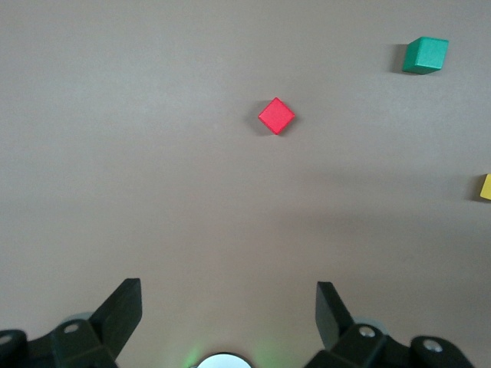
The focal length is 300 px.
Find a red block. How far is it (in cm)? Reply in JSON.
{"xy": [277, 115], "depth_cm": 54.3}
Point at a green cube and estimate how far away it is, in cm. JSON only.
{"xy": [425, 54], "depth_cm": 51.9}
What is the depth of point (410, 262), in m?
0.65
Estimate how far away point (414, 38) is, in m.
0.56
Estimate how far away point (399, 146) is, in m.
0.60
